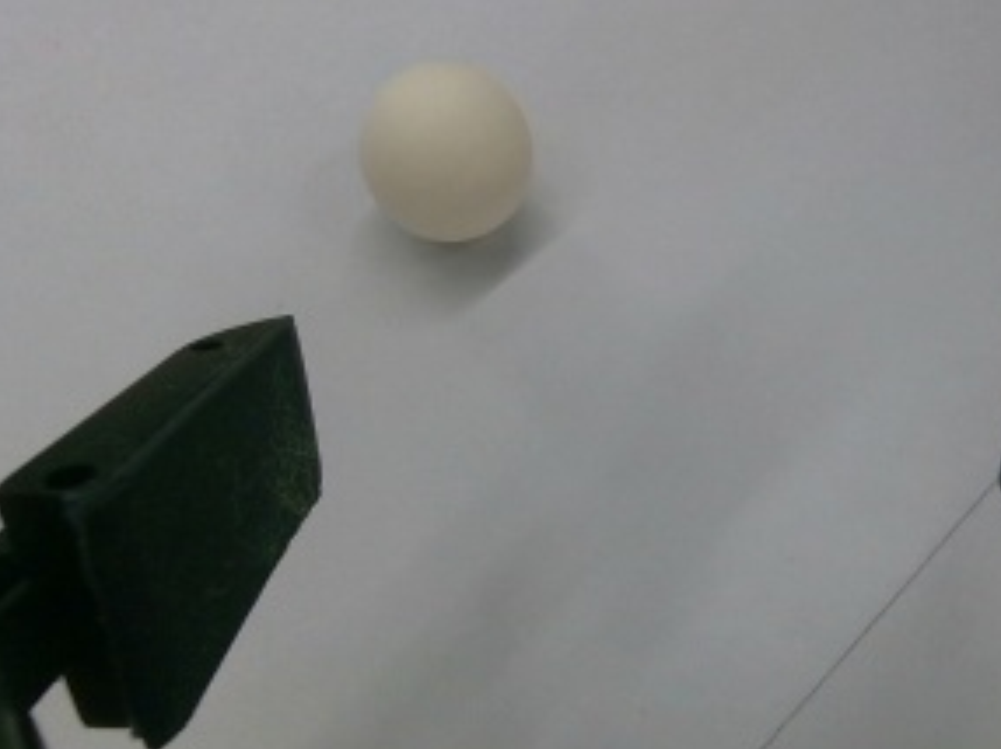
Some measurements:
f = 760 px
From the image, the width of the plain ping-pong ball is estimated at 0.037 metres.
Looking through the camera, the plain ping-pong ball is about 0.162 metres away.
